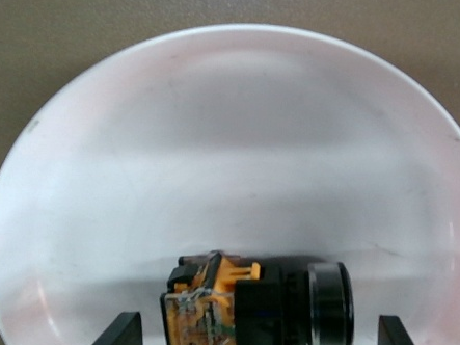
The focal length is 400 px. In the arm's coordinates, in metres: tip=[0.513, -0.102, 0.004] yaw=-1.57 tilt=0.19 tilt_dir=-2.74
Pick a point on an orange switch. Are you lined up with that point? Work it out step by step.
Orange switch: at (258, 318)
Spot straight below the gripper: (263, 324)
Offset right in the picture ≈ -0.002 m
Offset up in the picture ≈ 0.024 m
Picture right, in the arm's axes = (cos(yaw), sin(yaw)) = (cos(-1.57), sin(-1.57)) = (0.001, -1.000)
Picture up, in the arm's axes = (-sin(yaw), cos(yaw)) = (1.000, 0.001)
Move = offset right · picture right + offset up · picture up = -0.002 · (0.001, -1.000) + 0.024 · (1.000, 0.001) = (0.024, 0.002) m
Target = tip + move = (0.513, -0.102) + (0.024, 0.002) = (0.537, -0.100) m
Length of the move = √(0.024² + 0.002²) = 0.024 m
Lined up (within 0.02 m)? 0.024 ≥ 0.02, so no
